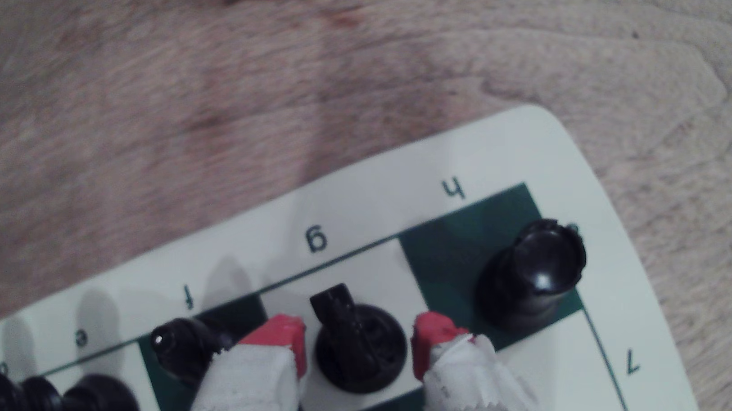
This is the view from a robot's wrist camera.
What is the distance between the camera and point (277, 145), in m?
I'd estimate 0.154 m.
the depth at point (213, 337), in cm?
Looks like 10.7 cm.
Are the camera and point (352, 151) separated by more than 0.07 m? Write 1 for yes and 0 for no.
1
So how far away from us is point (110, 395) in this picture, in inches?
Close to 4.9 in.
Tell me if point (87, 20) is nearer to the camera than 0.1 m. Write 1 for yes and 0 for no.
0
